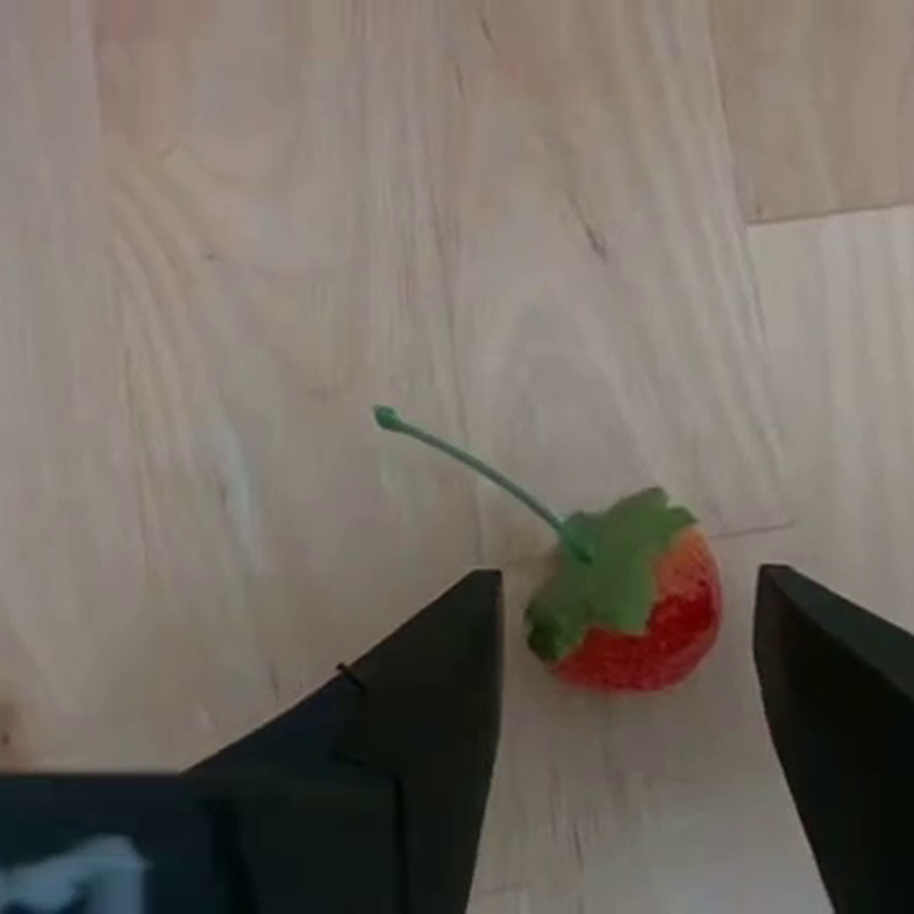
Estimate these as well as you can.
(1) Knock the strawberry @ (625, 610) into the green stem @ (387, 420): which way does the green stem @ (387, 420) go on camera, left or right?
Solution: left
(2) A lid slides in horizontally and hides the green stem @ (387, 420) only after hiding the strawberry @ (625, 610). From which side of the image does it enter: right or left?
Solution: right
